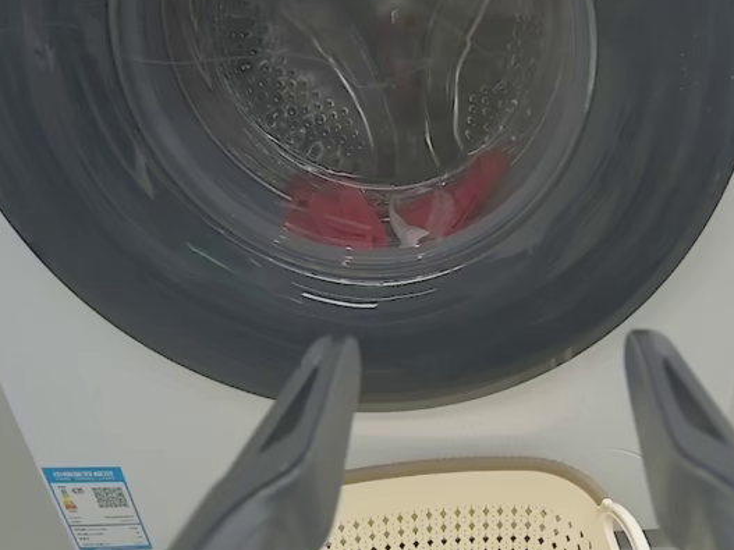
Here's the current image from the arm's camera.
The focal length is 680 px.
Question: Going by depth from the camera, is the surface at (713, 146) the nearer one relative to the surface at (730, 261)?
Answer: Yes

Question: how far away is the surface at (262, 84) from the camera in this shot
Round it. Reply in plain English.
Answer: From the viewpoint of this photo, the surface at (262, 84) is 0.46 m away.

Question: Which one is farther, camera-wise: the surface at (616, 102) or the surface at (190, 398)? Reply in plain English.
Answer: Between the surface at (616, 102) and the surface at (190, 398), the greater distance from the camera belongs to the surface at (190, 398).

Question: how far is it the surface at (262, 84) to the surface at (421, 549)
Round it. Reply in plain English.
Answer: A string stretched from the surface at (262, 84) to the surface at (421, 549) would measure 0.38 m.

